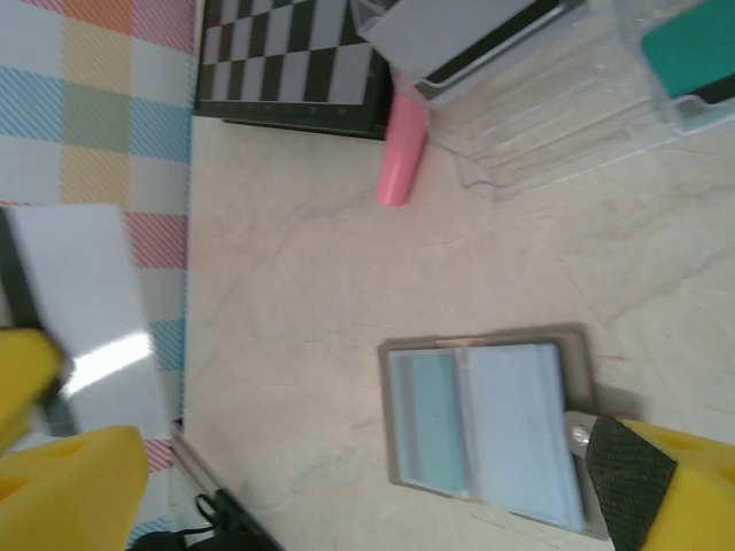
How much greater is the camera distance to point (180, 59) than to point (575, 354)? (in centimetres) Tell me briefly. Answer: Estimated 47.9 centimeters.
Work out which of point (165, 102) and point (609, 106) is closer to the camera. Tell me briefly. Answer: That would be point (609, 106).
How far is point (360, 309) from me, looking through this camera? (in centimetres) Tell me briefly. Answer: The camera is 37.7 centimeters from point (360, 309).
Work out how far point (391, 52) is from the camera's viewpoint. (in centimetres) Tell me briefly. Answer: It's 22.6 centimeters away.
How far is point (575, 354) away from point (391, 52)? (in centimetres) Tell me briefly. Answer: 18.2 centimeters
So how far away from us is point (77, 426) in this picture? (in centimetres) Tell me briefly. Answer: Maybe 15.5 centimeters.
